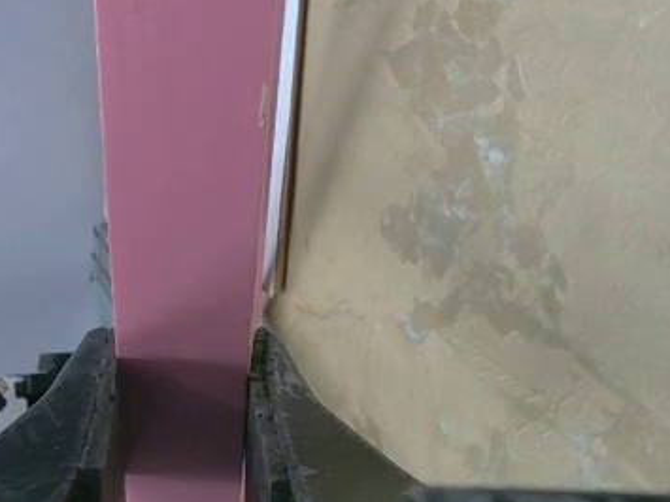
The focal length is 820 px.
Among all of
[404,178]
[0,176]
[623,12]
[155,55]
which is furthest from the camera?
[0,176]

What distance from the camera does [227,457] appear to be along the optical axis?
129 mm

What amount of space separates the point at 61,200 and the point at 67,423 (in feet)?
2.760

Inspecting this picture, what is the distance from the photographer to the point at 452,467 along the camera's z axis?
40.7 centimetres

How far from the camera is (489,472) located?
38.5 centimetres

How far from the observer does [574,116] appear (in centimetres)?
33.4

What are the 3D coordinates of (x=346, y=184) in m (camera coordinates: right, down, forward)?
(0.005, -0.039, 0.474)

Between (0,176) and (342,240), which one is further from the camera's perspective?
(0,176)

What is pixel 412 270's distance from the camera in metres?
0.426

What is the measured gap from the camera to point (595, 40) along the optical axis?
32.4 cm

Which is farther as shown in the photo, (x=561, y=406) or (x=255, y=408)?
(x=561, y=406)

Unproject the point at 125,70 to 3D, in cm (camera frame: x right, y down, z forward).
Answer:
(-2.5, -2.1, 9.3)

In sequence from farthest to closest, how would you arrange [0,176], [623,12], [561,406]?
[0,176], [561,406], [623,12]

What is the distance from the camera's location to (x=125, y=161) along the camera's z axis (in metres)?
0.100

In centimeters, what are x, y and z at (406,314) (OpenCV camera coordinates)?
(3.4, 3.2, 43.1)

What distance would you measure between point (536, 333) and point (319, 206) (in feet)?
0.591

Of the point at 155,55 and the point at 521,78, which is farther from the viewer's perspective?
the point at 521,78

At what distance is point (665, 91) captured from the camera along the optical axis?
0.301 m

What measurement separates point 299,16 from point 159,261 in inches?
16.57

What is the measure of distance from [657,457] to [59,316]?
2.510 feet

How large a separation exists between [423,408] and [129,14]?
1.167 feet

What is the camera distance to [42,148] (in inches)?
33.37

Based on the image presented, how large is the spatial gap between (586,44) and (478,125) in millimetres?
65
